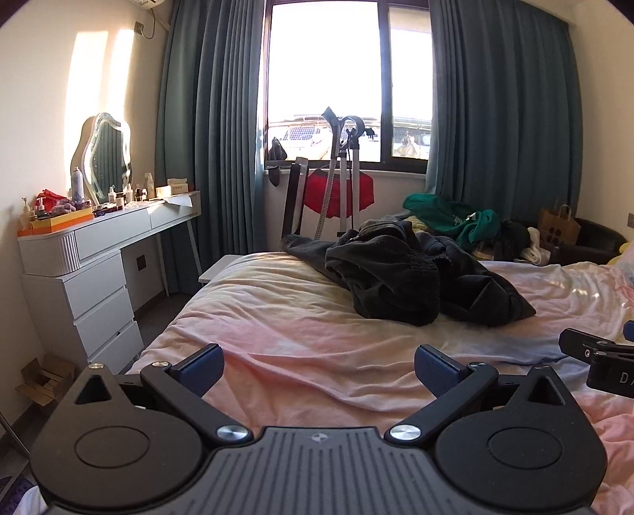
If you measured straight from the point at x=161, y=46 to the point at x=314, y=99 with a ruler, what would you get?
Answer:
1.255 metres
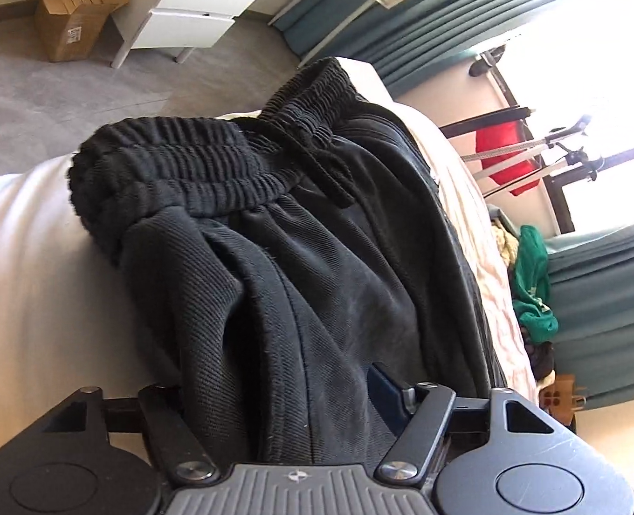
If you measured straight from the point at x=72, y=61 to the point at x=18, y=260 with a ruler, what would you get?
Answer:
1.096 metres
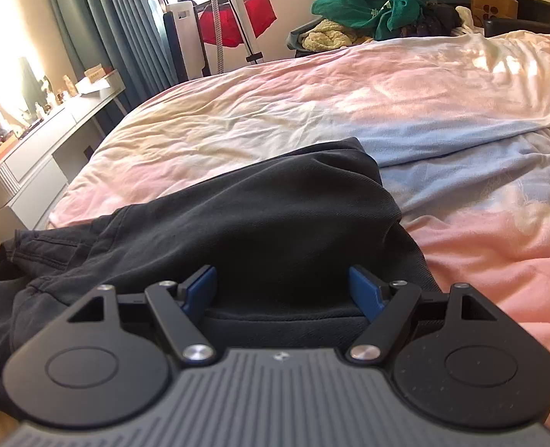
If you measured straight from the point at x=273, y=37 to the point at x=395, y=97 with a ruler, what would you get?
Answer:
1.429 metres
